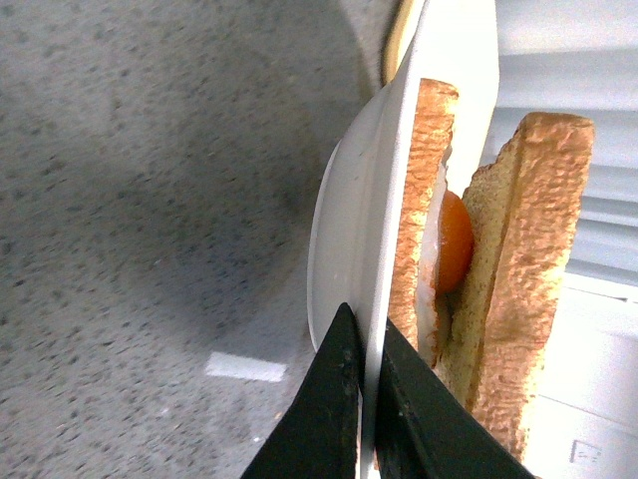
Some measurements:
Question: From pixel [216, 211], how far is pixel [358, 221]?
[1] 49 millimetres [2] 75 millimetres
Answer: 2

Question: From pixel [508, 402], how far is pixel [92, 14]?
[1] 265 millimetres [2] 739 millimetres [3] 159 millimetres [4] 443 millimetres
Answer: 3

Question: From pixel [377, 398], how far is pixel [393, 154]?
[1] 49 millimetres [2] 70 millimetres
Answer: 1

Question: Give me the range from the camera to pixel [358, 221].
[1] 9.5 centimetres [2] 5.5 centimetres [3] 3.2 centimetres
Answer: 1

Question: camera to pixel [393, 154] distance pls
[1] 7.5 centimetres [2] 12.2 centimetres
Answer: 1

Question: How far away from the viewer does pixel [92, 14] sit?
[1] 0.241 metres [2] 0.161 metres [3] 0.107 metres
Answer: 3

